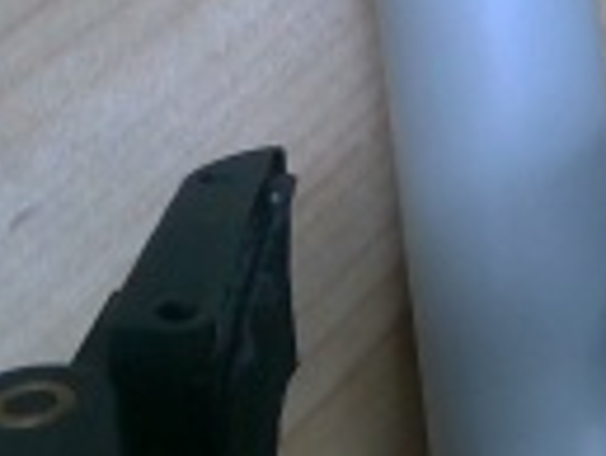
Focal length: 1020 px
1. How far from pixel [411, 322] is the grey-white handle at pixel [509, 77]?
Roughly 4.1 cm.
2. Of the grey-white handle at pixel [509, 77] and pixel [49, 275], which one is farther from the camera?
Pixel [49, 275].
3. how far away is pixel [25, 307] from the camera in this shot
Roughly 12.5 cm.
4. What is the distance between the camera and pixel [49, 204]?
Roughly 12.6 cm.
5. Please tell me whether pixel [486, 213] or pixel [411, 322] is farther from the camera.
Pixel [411, 322].
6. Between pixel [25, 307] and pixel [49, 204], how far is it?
Roughly 1.3 cm.
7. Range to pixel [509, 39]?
Roughly 10.6 cm.
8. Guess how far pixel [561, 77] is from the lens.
Roughly 9.3 cm.
